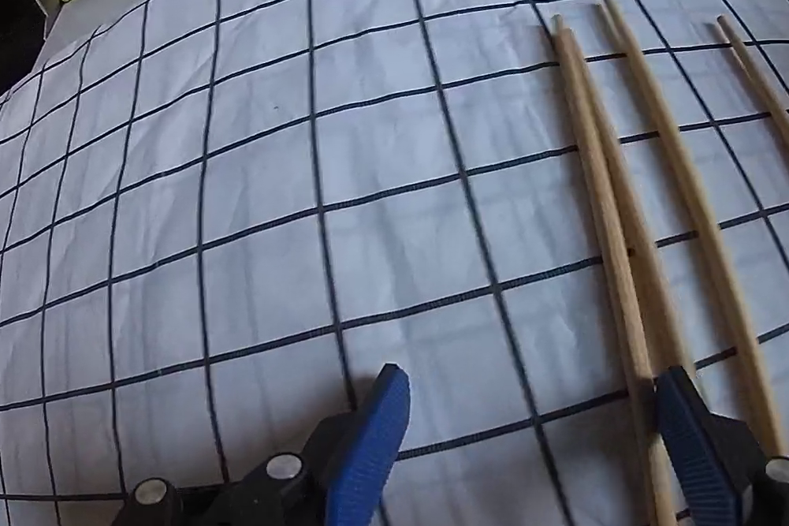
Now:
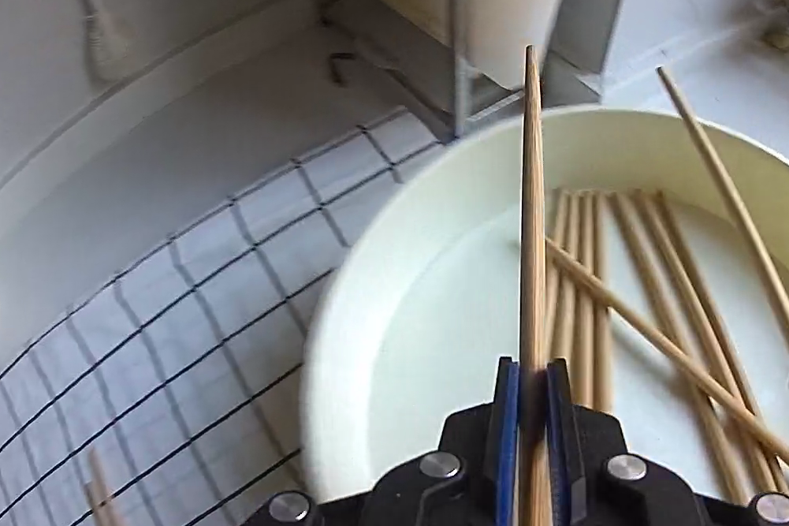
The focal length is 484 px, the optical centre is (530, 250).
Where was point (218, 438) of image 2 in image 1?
[786, 56]
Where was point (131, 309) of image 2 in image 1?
out of view
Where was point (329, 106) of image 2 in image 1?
out of view
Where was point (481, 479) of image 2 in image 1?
on the gripper
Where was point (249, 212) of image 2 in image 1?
out of view
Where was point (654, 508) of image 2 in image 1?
on the gripper
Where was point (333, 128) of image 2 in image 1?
out of view
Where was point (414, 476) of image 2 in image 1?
on the gripper
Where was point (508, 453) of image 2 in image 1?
on the gripper
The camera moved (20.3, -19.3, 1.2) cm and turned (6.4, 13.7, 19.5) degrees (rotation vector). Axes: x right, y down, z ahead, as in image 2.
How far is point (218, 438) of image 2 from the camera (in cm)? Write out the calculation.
Match in image 1: (786, 56)
Lens distortion: too large to triangulate
Depth by eye ~ 20.4 cm
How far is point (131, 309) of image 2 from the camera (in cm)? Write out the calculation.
Match in image 1: out of view, so can't triangulate
Depth by eye ~ 21.3 cm
